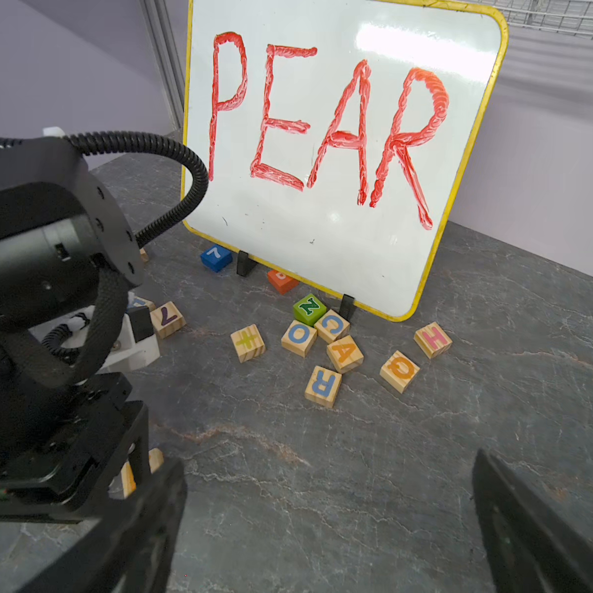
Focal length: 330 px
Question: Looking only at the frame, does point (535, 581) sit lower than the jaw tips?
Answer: yes

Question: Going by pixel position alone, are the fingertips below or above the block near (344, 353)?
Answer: below

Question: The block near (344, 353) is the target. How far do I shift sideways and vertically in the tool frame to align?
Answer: right 17 millimeters, down 131 millimeters

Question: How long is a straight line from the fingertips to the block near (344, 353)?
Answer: 268 millimeters

